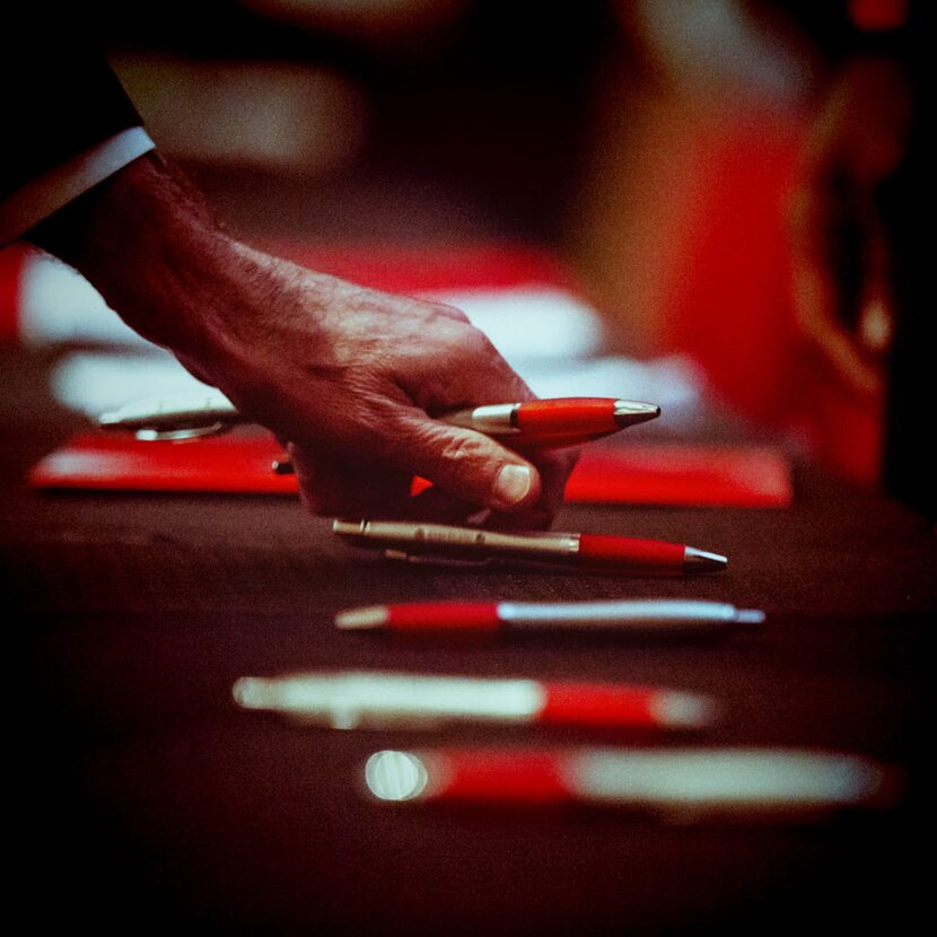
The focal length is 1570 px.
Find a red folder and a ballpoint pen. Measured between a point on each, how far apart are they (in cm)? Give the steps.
Red folder: at (584, 483), depth ~ 46.7 cm
Ballpoint pen: at (478, 418), depth ~ 40.8 cm
Difference across the image ~ 3.7 cm
Depth difference = 46.7 - 40.8 = 5.9 cm
Distance = sqrt(difference across the image**2 + depth difference**2) = sqrt(3.7**2 + 5.9**2) = 7.0 cm
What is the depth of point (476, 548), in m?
0.396
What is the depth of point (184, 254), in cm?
41.1
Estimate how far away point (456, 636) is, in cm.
35.3
